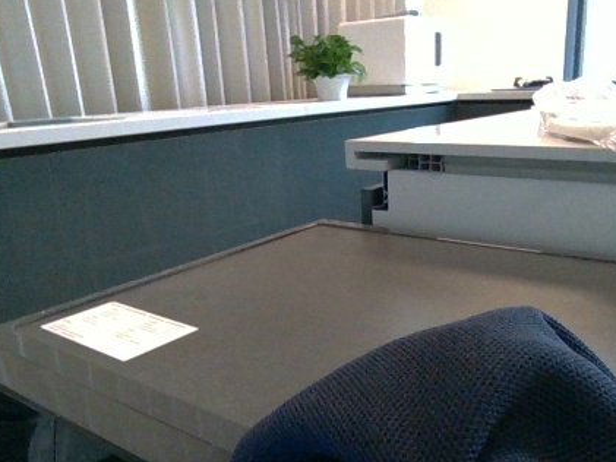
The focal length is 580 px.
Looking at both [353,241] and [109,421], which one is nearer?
[109,421]

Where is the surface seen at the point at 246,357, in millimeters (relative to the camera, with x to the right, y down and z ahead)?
(-46, 97, 443)

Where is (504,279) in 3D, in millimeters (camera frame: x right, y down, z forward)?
(203, 51, 587)

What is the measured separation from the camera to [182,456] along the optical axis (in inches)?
12.64

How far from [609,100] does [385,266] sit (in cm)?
44.4

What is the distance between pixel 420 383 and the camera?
0.255 feet

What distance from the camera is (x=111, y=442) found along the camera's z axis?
340mm

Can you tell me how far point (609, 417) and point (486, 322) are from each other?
22mm

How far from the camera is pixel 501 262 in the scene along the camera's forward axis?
0.64 m

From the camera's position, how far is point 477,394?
75mm

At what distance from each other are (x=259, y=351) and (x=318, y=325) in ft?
0.23

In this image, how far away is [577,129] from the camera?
26.97 inches

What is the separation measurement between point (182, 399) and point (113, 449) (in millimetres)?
54

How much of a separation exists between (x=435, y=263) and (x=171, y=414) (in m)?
0.37

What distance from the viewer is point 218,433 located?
1.118ft

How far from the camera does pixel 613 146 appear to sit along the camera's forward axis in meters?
0.62

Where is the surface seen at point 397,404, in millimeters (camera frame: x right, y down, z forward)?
(12, 23, 76)

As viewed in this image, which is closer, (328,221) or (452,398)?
(452,398)

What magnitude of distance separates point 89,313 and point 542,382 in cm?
51.8

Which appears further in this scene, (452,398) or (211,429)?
(211,429)

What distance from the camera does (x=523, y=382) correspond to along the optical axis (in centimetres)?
7.6

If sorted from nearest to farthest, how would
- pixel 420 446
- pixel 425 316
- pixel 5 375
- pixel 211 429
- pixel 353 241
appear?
pixel 420 446 < pixel 211 429 < pixel 5 375 < pixel 425 316 < pixel 353 241

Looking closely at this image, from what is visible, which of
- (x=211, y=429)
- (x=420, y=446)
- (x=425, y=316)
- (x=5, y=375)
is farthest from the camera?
(x=425, y=316)
